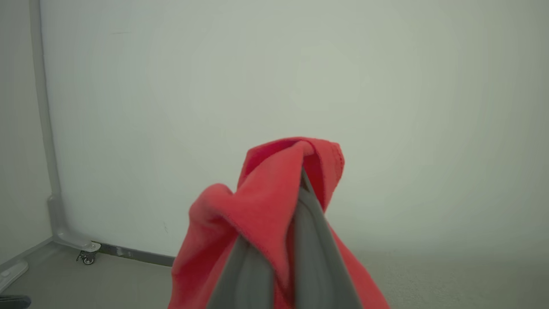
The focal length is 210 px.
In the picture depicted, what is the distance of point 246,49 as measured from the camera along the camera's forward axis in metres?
0.598

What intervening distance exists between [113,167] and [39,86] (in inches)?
14.65

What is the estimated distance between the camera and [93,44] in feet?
2.131

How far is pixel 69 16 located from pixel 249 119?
660mm

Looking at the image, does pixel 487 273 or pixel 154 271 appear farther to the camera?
pixel 154 271

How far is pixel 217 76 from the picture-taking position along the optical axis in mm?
627

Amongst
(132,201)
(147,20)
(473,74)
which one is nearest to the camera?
(473,74)

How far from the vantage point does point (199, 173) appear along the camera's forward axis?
714 millimetres

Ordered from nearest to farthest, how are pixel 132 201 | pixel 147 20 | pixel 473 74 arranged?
pixel 473 74 → pixel 147 20 → pixel 132 201

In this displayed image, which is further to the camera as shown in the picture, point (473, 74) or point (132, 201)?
point (132, 201)

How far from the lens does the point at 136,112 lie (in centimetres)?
68.8

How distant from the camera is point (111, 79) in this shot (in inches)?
26.40

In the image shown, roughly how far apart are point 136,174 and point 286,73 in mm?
615

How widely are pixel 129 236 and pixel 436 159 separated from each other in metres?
1.085

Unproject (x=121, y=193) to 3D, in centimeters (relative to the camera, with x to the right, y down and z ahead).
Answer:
(-55.5, 14.5, 77.1)

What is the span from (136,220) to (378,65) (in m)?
0.955

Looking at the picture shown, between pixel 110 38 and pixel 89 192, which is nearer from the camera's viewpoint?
pixel 110 38

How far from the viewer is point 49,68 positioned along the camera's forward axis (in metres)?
0.688

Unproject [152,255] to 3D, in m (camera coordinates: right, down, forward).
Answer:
(-0.475, 0.401, 0.826)

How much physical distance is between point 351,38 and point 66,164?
1051 millimetres

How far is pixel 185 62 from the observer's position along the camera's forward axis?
629mm

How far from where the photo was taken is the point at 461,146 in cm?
57.7

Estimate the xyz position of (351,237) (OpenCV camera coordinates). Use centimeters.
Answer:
(25.8, 27.5, 70.2)
